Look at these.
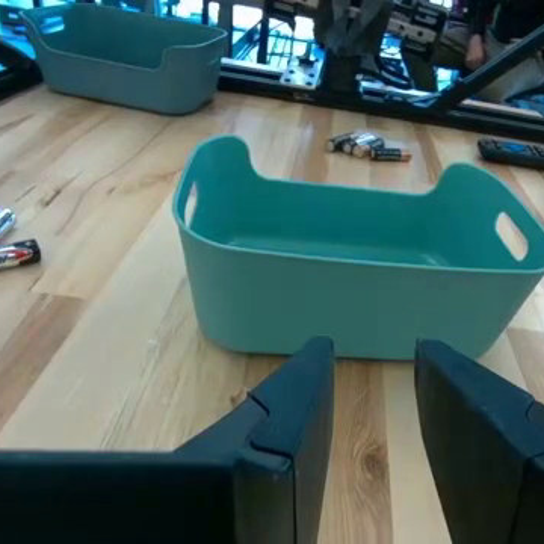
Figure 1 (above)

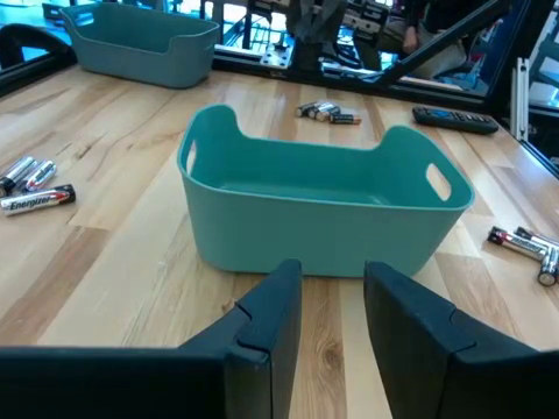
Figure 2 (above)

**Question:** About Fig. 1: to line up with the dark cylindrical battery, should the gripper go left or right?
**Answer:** left

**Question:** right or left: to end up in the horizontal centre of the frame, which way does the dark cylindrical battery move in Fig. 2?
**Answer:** right

